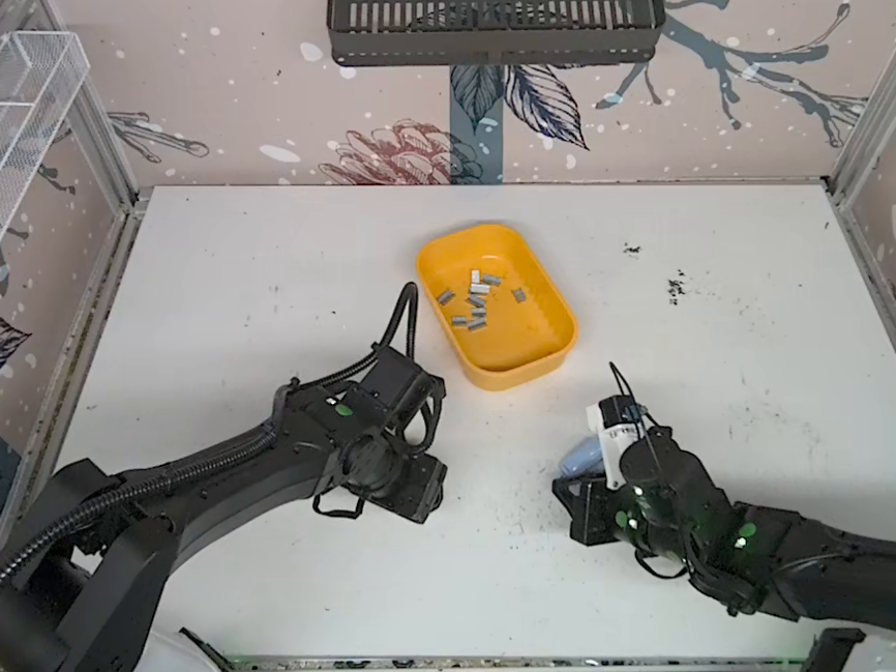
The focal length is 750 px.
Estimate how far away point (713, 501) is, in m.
0.662
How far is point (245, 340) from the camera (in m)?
1.077
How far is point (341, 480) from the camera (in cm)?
64.8
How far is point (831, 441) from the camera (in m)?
0.946
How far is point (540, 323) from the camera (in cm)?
105.9
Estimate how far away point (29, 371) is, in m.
1.026
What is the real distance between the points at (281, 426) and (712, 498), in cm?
37.9
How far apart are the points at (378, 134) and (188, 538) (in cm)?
81.9
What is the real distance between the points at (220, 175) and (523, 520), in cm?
73.9
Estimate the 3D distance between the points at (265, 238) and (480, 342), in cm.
40.1
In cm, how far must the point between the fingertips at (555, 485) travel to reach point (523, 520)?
6.9
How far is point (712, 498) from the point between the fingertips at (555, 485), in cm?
22.8
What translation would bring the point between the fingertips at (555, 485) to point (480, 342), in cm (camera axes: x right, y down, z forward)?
-7.6, -14.0, 18.3
